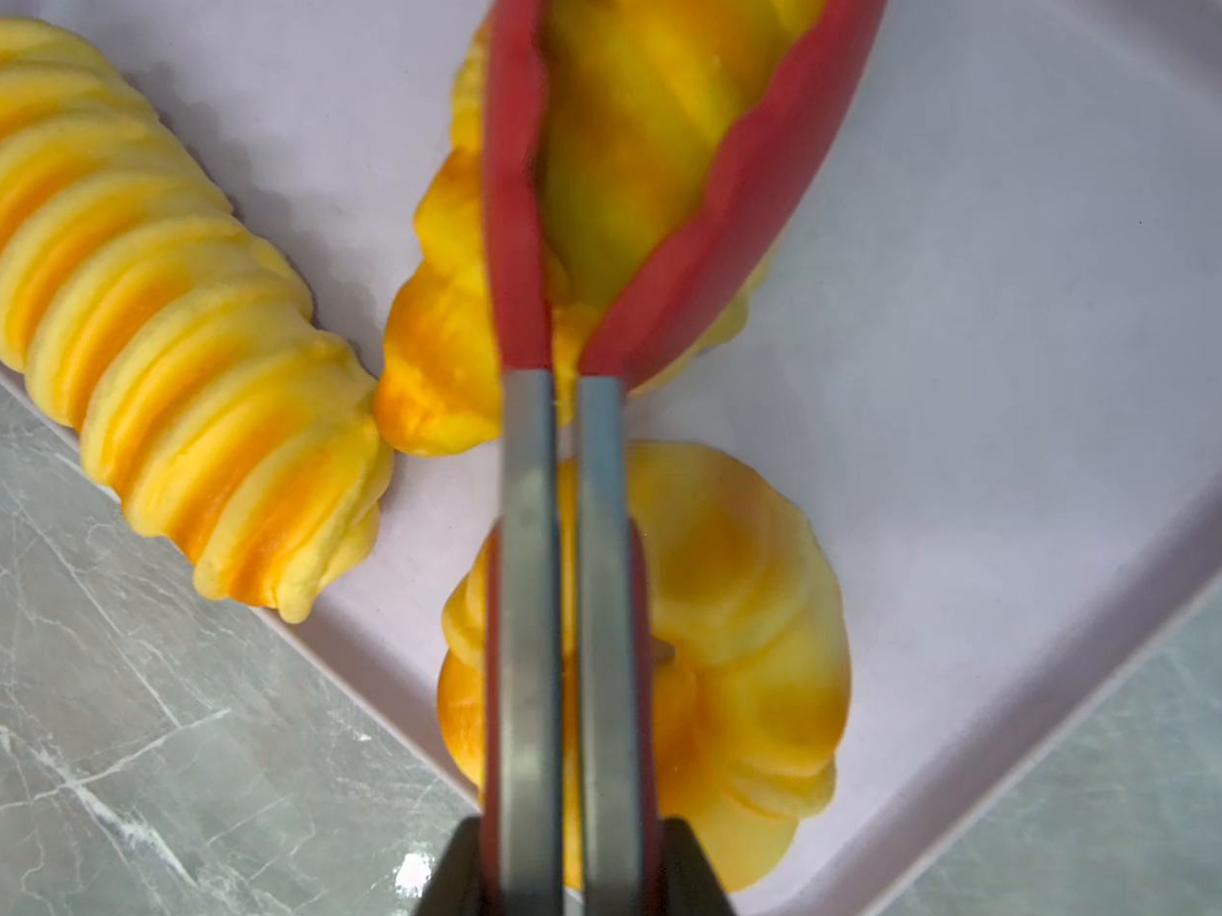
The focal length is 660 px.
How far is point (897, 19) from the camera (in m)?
0.136
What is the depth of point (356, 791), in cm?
19.8
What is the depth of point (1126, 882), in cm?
15.4
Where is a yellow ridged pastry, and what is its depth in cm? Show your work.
Position in the image: (144, 311)
Opposite edges: (33, 399), (248, 229)
Span in pixels = √((248 − 33)² + (399 − 229)²) = 274 px
True span ≈ 6.1 cm
Distance from the camera = focal length × true span ÷ span in pixels = 660 × 6.1 ÷ 274 = 14.7 cm
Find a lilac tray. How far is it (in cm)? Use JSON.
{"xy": [1108, 303], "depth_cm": 13.5}
